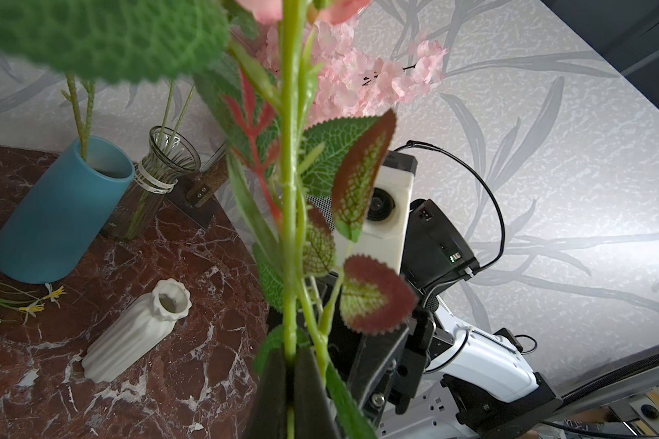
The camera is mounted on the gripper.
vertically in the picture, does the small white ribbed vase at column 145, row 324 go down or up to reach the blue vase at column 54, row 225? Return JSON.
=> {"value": "up"}
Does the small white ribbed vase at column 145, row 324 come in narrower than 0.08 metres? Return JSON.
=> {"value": true}
